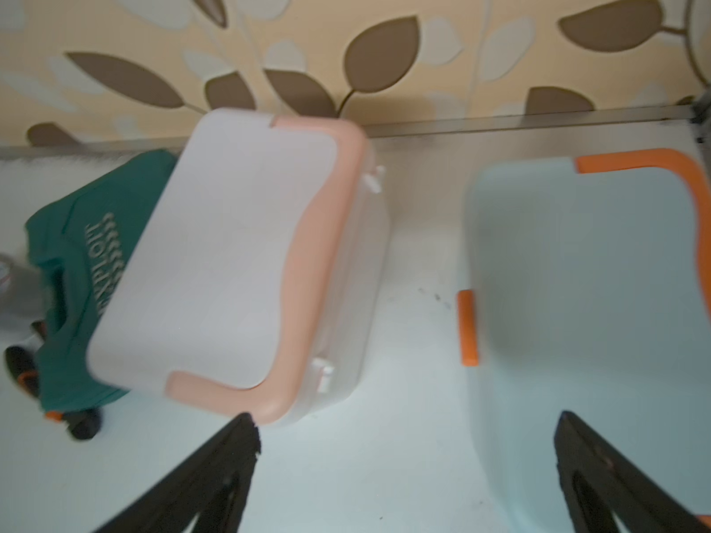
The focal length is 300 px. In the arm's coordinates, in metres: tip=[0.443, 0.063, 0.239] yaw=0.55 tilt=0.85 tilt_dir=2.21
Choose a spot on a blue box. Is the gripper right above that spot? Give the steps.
Blue box: pixel (589, 299)
Spot straight below the gripper: (422, 403)
Error right in the image: about 0.104 m
Error up in the image: about 0.061 m
Image right, in the arm's axes = (cos(yaw), sin(yaw)) = (cos(0.55), sin(0.55)) = (0.853, 0.523)
Image up, in the arm's axes = (-sin(yaw), cos(yaw)) = (-0.523, 0.853)
Move = error right * image right + error up * image up = 0.104 * (0.853, 0.523) + 0.061 * (-0.523, 0.853) = (0.057, 0.106) m
Goal = tip + move = (0.443, 0.063) + (0.057, 0.106) = (0.500, 0.169) m
Length of the move = sqrt(0.057^2 + 0.106^2) = 0.120 m
Lined up (within 0.02 m)? 0.120 >= 0.02, so no
